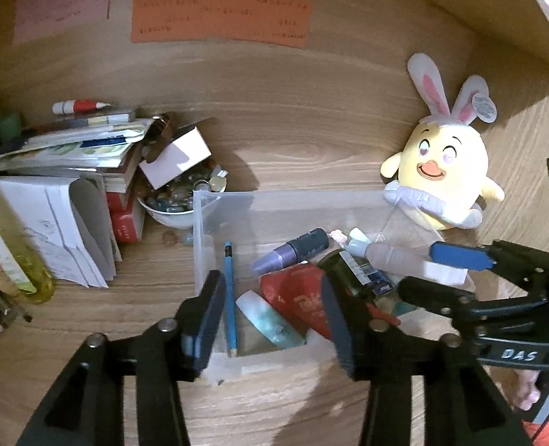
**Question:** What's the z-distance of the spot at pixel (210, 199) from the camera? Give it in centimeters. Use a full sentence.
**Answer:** The estimated depth of the spot at pixel (210, 199) from the camera is 23.8 centimeters.

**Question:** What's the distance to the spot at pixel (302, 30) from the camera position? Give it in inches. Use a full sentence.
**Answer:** The depth of the spot at pixel (302, 30) is 9.4 inches.

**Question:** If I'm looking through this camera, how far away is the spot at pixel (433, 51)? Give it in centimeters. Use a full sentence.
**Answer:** The camera is separated from the spot at pixel (433, 51) by 27.8 centimeters.

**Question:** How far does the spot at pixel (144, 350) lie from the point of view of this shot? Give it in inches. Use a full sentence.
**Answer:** Relative to the camera, the spot at pixel (144, 350) sits at a depth of 2.5 inches.

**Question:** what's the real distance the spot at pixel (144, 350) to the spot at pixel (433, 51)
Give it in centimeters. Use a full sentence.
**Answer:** The segment joining the spot at pixel (144, 350) and the spot at pixel (433, 51) has a length of 48.3 centimeters.

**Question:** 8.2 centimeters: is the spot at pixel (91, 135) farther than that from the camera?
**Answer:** Yes

